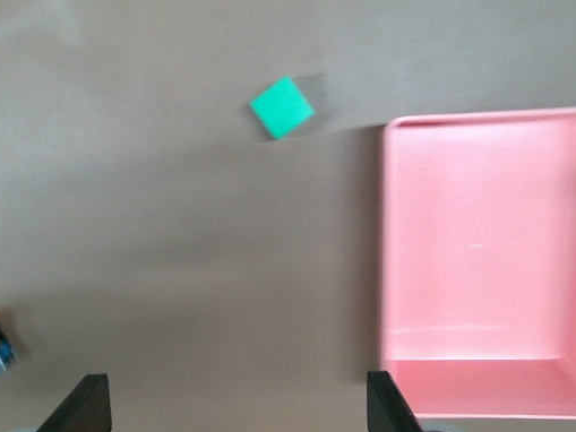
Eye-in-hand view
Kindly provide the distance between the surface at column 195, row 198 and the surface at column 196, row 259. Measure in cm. 8.0 cm.
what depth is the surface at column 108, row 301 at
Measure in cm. 58.2 cm.
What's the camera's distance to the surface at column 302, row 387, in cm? 59.4 cm.
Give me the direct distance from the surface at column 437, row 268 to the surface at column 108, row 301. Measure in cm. 43.2 cm.
